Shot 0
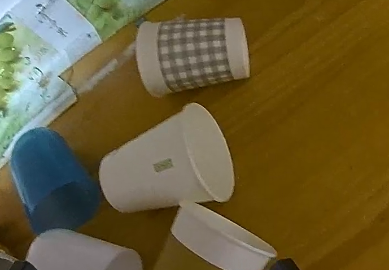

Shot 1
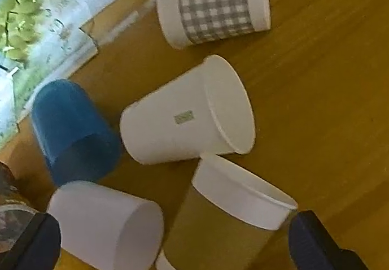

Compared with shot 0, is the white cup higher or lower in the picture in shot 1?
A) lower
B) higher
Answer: B
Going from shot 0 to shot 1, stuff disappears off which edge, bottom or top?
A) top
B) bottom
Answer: A
